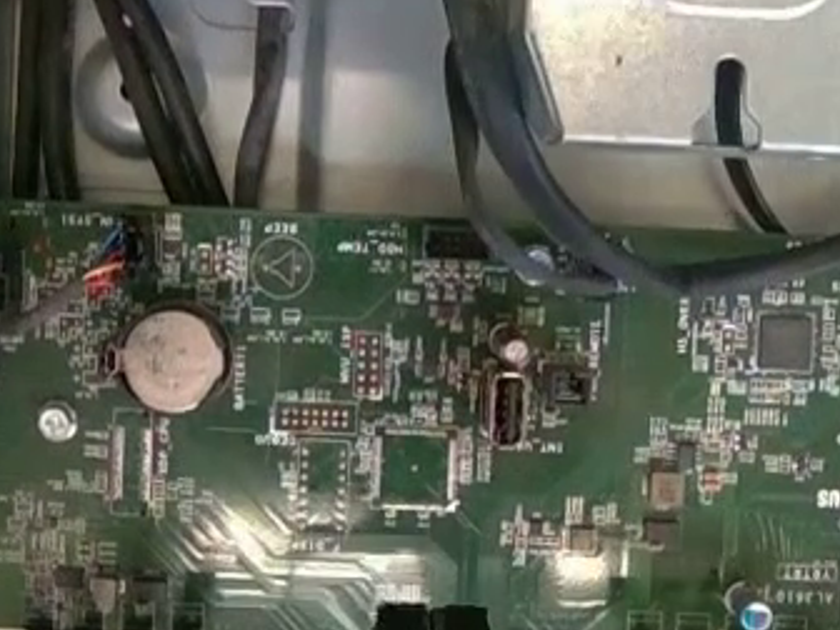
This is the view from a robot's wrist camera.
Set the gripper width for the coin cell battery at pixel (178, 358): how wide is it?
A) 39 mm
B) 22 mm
B
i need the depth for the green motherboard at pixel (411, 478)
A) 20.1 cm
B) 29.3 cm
A
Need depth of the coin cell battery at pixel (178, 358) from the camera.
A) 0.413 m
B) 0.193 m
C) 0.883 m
B
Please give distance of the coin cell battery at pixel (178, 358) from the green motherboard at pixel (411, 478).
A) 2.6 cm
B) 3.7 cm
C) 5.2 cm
C
